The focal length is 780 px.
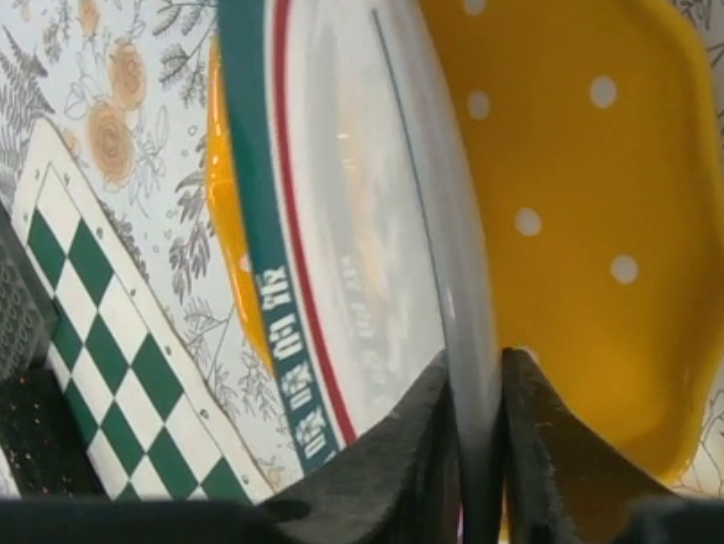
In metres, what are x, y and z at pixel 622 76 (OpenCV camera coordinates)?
(0.061, -0.046, 0.174)

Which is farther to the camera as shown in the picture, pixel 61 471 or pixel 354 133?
pixel 61 471

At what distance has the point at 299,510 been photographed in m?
0.076

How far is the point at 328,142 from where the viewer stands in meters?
0.211

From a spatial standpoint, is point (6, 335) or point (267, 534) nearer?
point (267, 534)

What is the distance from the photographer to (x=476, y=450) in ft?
0.390

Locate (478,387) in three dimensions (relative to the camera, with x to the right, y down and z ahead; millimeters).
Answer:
(18, 18, 118)

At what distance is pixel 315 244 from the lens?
0.769 ft

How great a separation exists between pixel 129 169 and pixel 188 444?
5.47 inches

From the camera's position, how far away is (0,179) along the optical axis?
50.2 cm

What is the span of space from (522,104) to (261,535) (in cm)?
17.5

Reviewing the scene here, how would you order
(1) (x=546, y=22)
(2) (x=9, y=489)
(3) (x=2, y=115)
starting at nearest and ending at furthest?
(1) (x=546, y=22) < (3) (x=2, y=115) < (2) (x=9, y=489)

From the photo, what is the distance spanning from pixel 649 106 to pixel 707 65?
0.017 meters

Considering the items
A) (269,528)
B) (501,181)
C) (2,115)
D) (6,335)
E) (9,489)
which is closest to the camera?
(269,528)

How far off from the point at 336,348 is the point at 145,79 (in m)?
0.178

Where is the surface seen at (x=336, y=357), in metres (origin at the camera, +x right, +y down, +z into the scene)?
(-0.006, 0.026, 0.238)

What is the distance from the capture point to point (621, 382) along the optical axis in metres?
0.197

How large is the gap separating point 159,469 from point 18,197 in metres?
0.179

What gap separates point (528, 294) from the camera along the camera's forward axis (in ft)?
0.696

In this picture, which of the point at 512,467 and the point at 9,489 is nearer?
the point at 512,467

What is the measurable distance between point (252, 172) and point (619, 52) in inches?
4.90

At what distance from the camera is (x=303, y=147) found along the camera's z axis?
0.732 ft

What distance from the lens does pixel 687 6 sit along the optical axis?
16.9 cm
